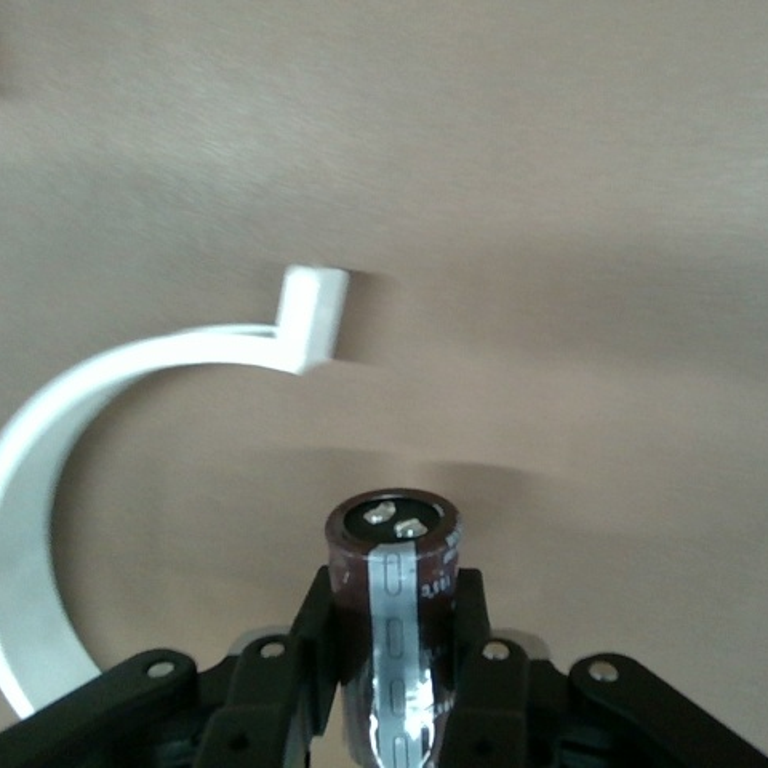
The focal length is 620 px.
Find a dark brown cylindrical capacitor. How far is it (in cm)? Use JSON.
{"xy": [394, 536], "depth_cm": 13.2}
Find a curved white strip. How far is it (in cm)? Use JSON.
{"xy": [36, 655], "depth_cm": 19.0}
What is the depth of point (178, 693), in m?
0.107
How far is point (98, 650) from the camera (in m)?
0.206
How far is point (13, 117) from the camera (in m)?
0.164
